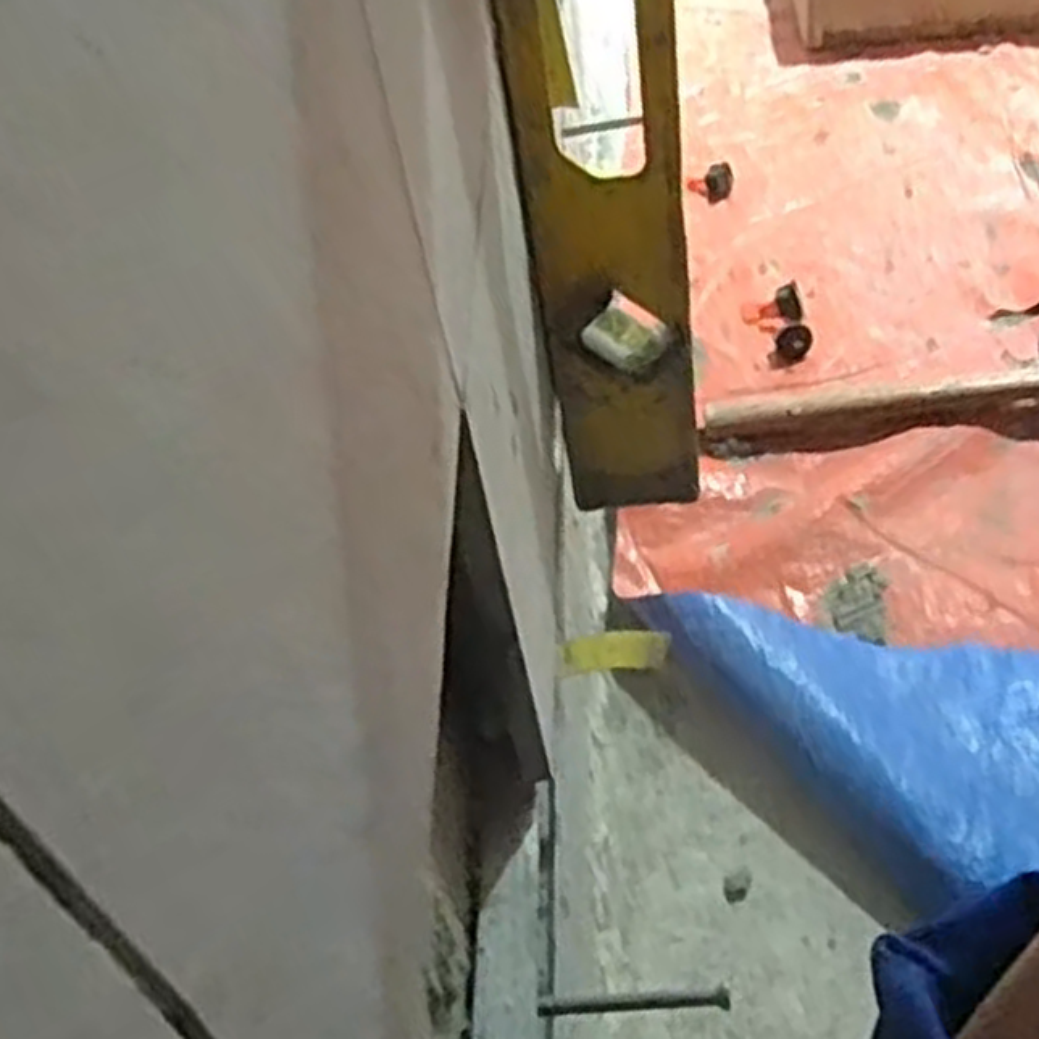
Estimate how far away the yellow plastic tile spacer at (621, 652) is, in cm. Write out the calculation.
Edge pixels: (560, 655), (669, 648)
Physical size ~ 3.6 cm
Size in the image = sqrt((669 - 560)**2 + (655 - 648)**2) = 109 px
Focal length ~ 1210 px
Distance = focal length * physical size / size in the image = 1210 * 3.6 / 109 = 40.0 cm
